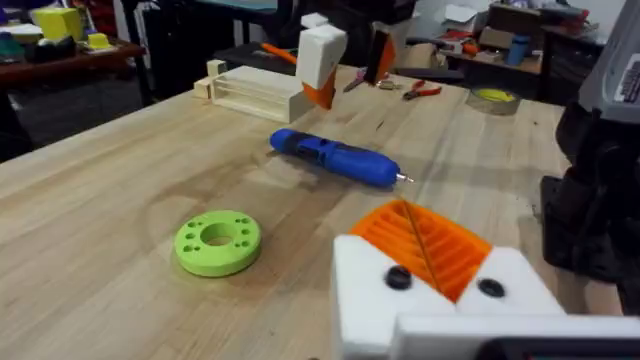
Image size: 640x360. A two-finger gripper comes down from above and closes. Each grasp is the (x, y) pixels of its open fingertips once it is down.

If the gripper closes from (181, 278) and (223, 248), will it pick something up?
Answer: Yes

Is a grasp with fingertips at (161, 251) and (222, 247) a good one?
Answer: Yes

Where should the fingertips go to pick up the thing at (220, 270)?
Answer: [[213, 243], [237, 286]]

